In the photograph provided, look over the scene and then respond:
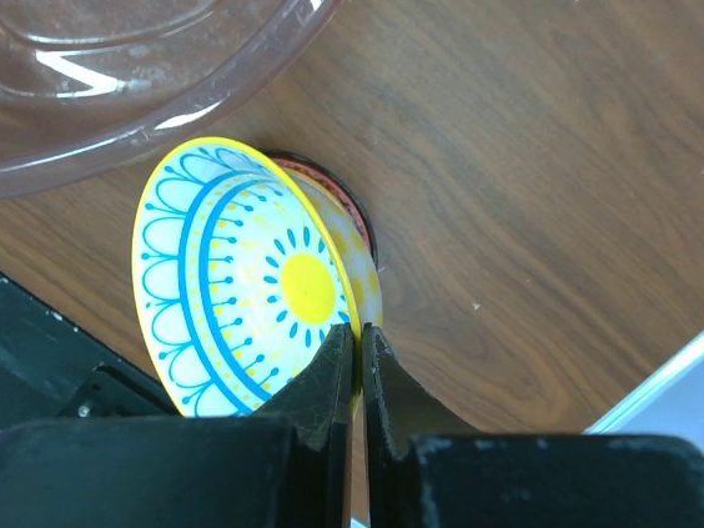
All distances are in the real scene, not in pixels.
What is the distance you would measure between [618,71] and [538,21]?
6.4 centimetres

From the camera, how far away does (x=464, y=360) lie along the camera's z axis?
38.1 cm

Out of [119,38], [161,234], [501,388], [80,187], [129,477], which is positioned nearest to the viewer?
[129,477]

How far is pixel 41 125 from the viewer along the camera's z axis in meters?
0.326

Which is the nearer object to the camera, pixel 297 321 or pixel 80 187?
pixel 297 321

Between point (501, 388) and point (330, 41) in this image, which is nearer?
point (330, 41)

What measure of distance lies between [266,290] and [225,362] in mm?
37

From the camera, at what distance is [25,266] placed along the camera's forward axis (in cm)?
35.7

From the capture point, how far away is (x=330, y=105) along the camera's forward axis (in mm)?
324

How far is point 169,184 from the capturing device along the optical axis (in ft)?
0.618

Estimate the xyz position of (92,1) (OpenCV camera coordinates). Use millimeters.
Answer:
(-159, -161, 304)

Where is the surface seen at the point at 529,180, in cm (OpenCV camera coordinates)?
(12.4, -5.8, 33.9)

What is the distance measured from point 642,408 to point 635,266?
130 millimetres

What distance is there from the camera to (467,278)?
0.360m

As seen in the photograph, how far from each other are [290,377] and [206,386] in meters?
0.036

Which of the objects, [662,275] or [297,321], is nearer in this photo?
[297,321]

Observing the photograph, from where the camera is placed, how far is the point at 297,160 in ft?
1.026

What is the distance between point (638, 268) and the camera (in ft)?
1.177

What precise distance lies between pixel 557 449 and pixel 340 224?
12.4 centimetres

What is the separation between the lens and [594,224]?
349 mm

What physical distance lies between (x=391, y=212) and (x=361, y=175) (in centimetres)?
3.4

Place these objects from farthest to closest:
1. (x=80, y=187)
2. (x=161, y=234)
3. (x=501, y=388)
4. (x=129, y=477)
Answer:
1. (x=501, y=388)
2. (x=80, y=187)
3. (x=161, y=234)
4. (x=129, y=477)

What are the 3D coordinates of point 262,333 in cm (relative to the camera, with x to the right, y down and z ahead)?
(-3.9, 3.1, 21.8)
